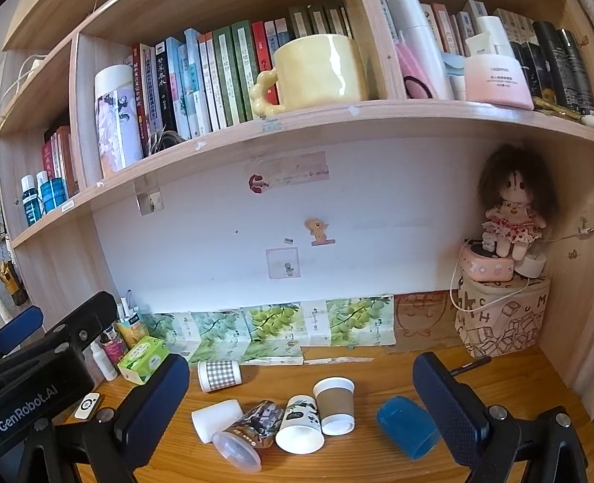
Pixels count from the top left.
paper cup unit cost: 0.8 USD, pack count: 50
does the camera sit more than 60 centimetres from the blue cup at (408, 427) Nope
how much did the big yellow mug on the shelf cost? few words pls can't tell from the photo
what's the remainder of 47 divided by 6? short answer 5
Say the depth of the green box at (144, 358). 55 centimetres
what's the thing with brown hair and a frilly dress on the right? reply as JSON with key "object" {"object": "doll"}
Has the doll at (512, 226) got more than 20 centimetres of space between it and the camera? Yep
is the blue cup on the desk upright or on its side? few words on its side
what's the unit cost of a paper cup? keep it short 0.8 USD
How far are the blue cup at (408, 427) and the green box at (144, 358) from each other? 60 centimetres
